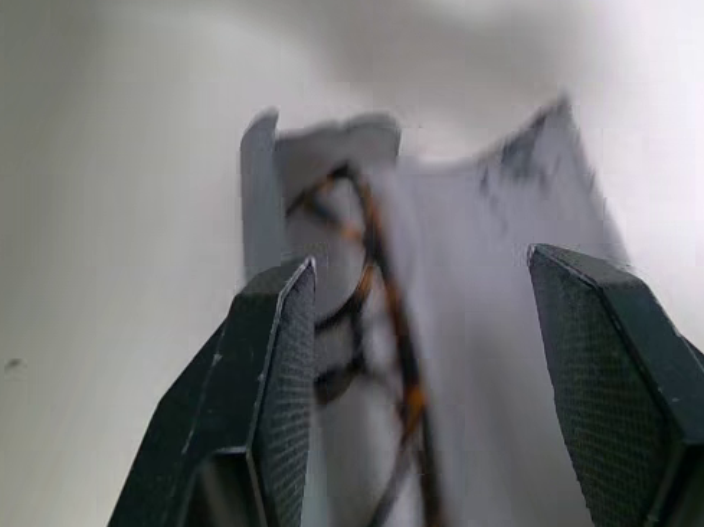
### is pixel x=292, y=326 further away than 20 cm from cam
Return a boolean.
false

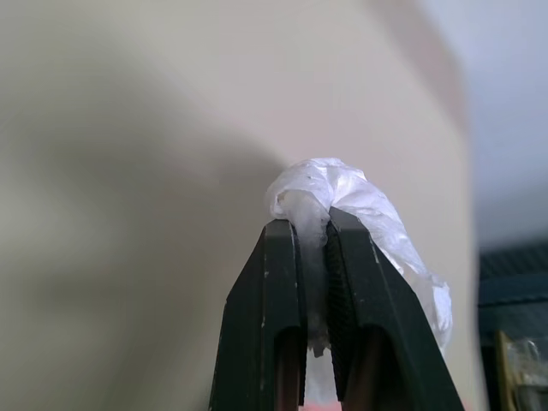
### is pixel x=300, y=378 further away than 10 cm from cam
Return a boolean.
false

